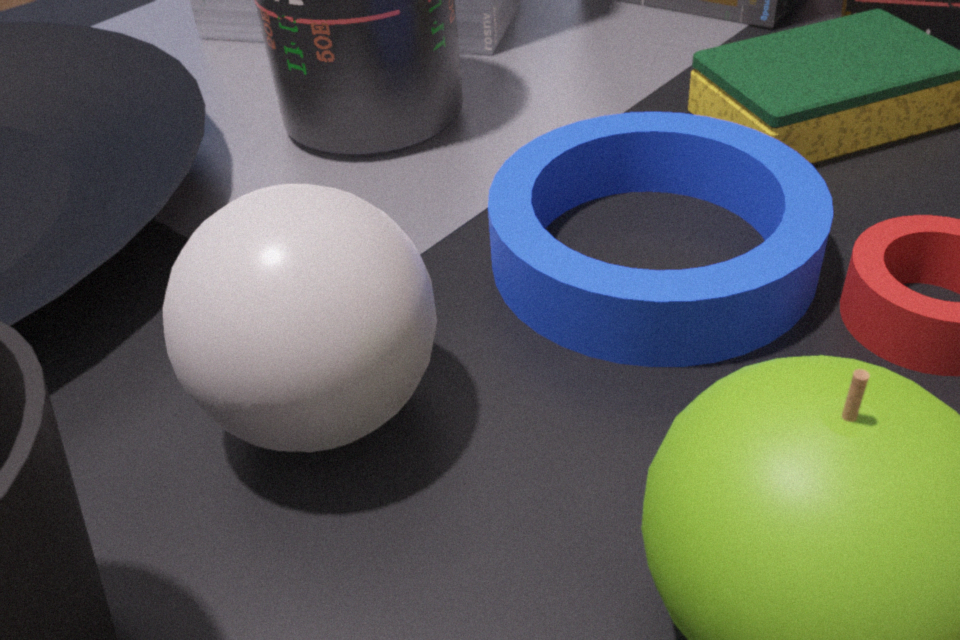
> The sponge at pixel <832, 84> further away than the ball at pixel <299, 318>? Reply YES or NO.
YES
> Report the depth value at the spot at pixel <690, 450>. Give it in m. Use a full sentence.
The scene depth at the spot at pixel <690, 450> is 0.165 m.
> Report the depth value at the spot at pixel <906, 102>. Give it in m. Use a full sentence.
From where the picture was taken, the spot at pixel <906, 102> is about 0.323 m away.
> Which is nearer in depth, the spot at pixel <286, 401> or the spot at pixel <665, 334>? Use a full sentence.
Looking at the spot at pixel <286, 401> and the spot at pixel <665, 334>, what sits nearer the lens is the spot at pixel <286, 401>.
> Who's farther from the camera here, the spot at pixel <144, 238> or the spot at pixel <764, 275>? Use a full sentence.
Between the spot at pixel <144, 238> and the spot at pixel <764, 275>, the object deeper in the scene is the spot at pixel <144, 238>.
> Find the distance between the spot at pixel <144, 238> and the sponge at pixel <832, 84>. Give it in m. Use a full sentence.
The sponge at pixel <832, 84> lies at a distance from the spot at pixel <144, 238> of about 0.247 m.
> 0.1 m: is the spot at pixel <956, 396> farther than that from the camera? Reply YES or NO.
YES
